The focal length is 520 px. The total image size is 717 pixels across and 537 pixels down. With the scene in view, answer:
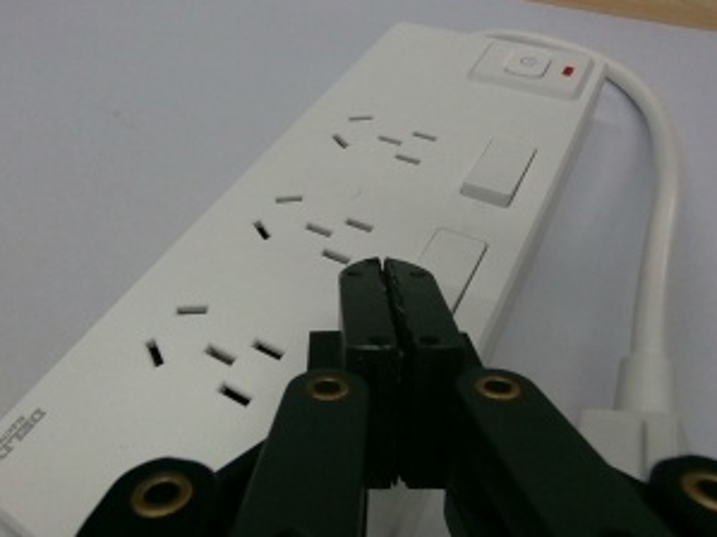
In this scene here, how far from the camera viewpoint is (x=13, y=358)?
0.483ft

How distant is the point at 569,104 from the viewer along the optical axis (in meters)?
0.174

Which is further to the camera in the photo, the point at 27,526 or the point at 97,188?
the point at 97,188

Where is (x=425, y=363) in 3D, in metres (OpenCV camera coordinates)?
(0.009, 0.013, 0.075)

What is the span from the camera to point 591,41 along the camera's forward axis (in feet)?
0.812

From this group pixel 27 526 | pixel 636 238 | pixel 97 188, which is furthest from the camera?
pixel 97 188

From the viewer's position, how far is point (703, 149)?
0.194 m

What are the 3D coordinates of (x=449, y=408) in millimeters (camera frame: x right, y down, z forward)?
(13, 20, 74)

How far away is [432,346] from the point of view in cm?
7.5

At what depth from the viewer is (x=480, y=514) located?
0.067 m

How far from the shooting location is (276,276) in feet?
0.430

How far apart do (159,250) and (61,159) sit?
7.8cm

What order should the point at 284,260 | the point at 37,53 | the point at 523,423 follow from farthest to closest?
the point at 37,53, the point at 284,260, the point at 523,423

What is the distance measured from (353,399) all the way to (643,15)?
0.323 metres

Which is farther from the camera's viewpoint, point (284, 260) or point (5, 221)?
point (5, 221)

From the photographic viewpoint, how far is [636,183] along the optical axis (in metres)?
0.184

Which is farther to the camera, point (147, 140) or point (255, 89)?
point (255, 89)

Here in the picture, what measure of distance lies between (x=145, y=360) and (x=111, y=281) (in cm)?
5.9

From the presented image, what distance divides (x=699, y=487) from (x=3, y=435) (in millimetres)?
123

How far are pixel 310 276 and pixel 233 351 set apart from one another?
2.7 cm

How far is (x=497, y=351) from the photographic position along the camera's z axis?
0.143 meters

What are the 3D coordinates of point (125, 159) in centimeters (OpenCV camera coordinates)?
(-9.4, -4.4, 20.7)

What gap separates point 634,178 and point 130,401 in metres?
0.174
